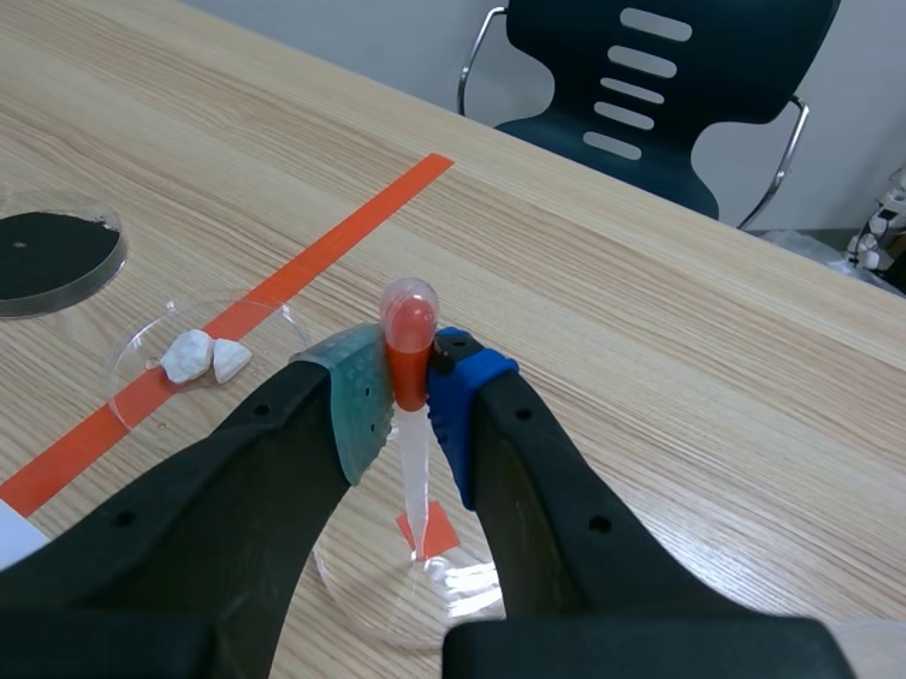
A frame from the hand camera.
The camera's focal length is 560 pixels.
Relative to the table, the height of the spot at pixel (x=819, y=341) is 0 millimetres.
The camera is 228 millimetres above the table.
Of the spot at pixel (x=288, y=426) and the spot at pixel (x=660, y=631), the spot at pixel (x=660, y=631) is higher.
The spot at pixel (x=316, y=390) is 152 millimetres above the table.
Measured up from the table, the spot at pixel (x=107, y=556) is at 169 millimetres.
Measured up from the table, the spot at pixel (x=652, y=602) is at 176 millimetres.
